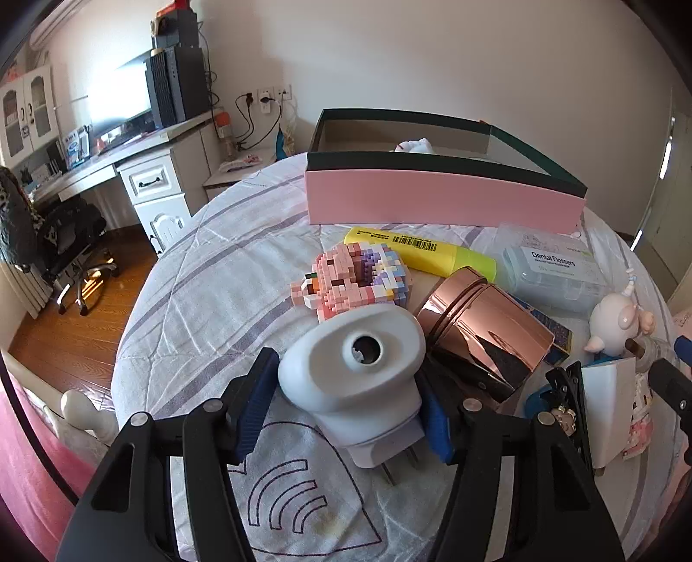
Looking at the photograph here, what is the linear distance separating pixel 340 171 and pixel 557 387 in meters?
0.184

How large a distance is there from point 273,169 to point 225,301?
209 millimetres

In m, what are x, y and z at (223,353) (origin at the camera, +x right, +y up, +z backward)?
(-0.059, -0.035, -0.123)

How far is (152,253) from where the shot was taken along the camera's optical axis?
1368mm

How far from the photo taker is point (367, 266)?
5.62 inches

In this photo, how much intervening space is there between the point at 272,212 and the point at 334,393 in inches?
7.29

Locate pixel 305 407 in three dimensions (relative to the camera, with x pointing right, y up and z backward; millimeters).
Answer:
(-11, -37, -75)

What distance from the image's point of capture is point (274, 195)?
0.801 feet

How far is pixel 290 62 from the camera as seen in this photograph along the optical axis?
936 mm

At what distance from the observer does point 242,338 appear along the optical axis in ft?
0.427

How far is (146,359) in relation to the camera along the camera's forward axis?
11.8cm

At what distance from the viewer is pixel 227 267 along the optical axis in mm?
169

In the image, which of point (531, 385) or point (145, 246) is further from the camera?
point (145, 246)

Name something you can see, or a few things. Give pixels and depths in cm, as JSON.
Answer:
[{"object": "copper canister", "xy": [484, 333], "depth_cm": 9.0}, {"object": "pink box", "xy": [440, 202], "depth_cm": 19.5}, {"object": "quilt", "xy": [207, 268], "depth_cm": 16.9}, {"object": "yellow highlighter", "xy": [419, 250], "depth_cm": 16.1}]

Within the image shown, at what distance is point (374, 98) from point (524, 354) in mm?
1390

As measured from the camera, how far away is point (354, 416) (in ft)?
0.249

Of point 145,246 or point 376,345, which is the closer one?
point 376,345

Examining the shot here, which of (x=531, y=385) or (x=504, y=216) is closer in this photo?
(x=531, y=385)
